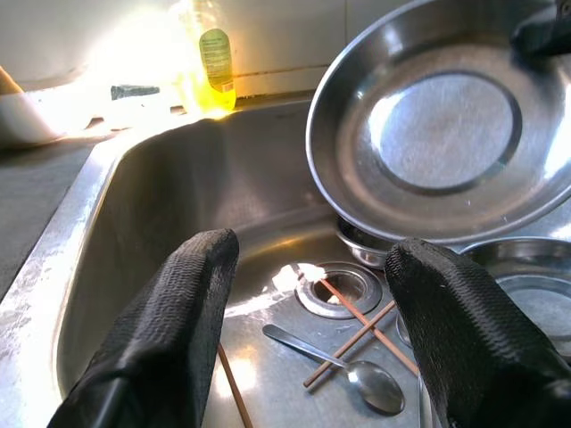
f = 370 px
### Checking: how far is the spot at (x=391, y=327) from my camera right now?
The camera is 0.396 meters from the spot at (x=391, y=327).

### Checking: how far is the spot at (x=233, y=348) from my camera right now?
I'd estimate 0.390 meters.

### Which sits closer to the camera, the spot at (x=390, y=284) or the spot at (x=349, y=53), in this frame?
the spot at (x=390, y=284)

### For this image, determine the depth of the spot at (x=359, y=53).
That's 0.289 meters.

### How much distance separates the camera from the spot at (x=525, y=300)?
I'd say 0.329 meters.

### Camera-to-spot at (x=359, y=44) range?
0.286 meters.

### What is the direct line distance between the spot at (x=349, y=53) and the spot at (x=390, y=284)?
That's roughly 0.237 meters.

